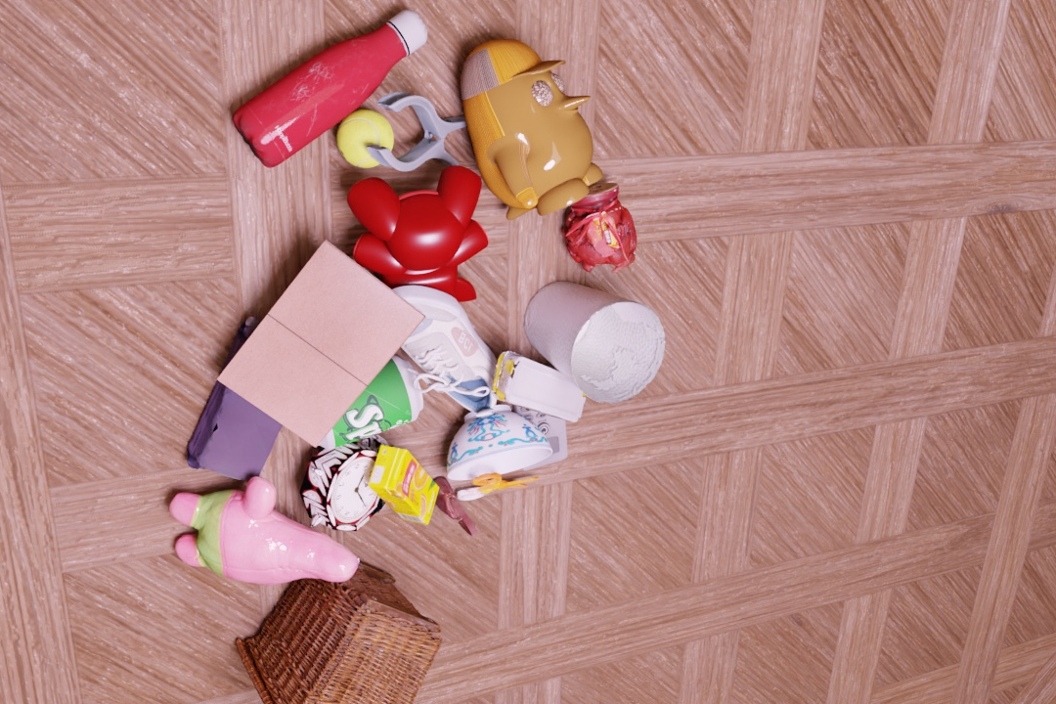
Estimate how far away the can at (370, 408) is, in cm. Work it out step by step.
Edges: (401, 357), (322, 448)
True span across the view ~ 15.0 cm
Span in pixels = sqrt((401 - 322)**2 + (448 - 357)**2) = 121 px
Focal length ~ 900 px
Distance = focal length * true span / span in pixels = 900 * 15.0 / 121 = 111.6 cm
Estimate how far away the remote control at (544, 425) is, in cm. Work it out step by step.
Edges: (526, 406), (527, 469)
True span across the view ~ 8.9 cm
Span in pixels = sqrt((527 - 526)**2 + (469 - 406)**2) = 63 px
Distance = focal length * true span / span in pixels = 900 * 8.9 / 63 = 127.1 cm
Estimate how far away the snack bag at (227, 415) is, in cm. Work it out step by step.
Edges: (257, 320), (194, 468)
True span across the view ~ 19.5 cm
Span in pixels = sqrt((257 - 194)**2 + (468 - 320)**2) = 161 px
Distance = focal length * true span / span in pixels = 900 * 19.5 / 161 = 109.0 cm
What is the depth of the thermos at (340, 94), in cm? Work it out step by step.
Edges: (248, 145), (423, 22)
True span across the view ~ 23.7 cm
Span in pixels = sqrt((423 - 248)**2 + (145 - 22)**2) = 214 px
Distance = focal length * true span / span in pixels = 900 * 23.7 / 214 = 99.7 cm
